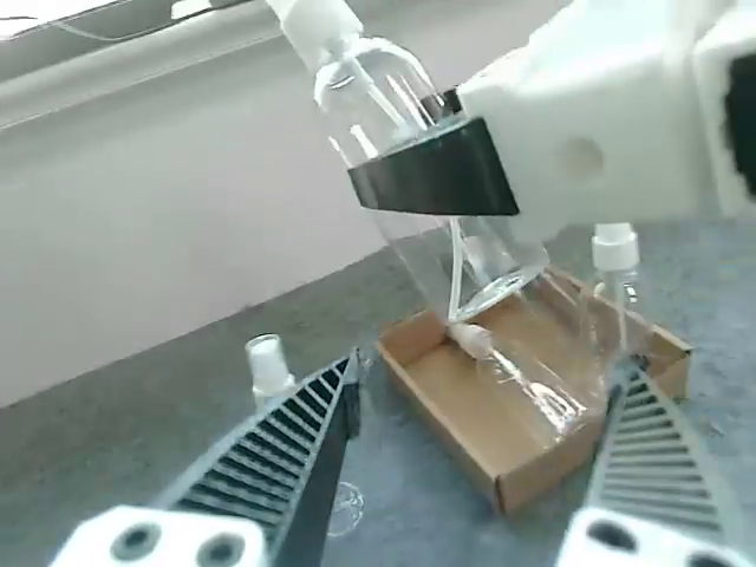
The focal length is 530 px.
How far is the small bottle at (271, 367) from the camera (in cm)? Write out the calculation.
Real span ≈ 1.8 cm
Edges: (251, 374), (286, 362)
Span in pixels = √((286 - 251)² + (374 - 362)²) = 37 px
Distance from the camera = focal length · real span / span in pixels = 530 · 1.8 / 37 = 25.8 cm
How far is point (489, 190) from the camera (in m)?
0.12
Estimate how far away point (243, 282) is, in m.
0.55
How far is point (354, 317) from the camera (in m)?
0.49
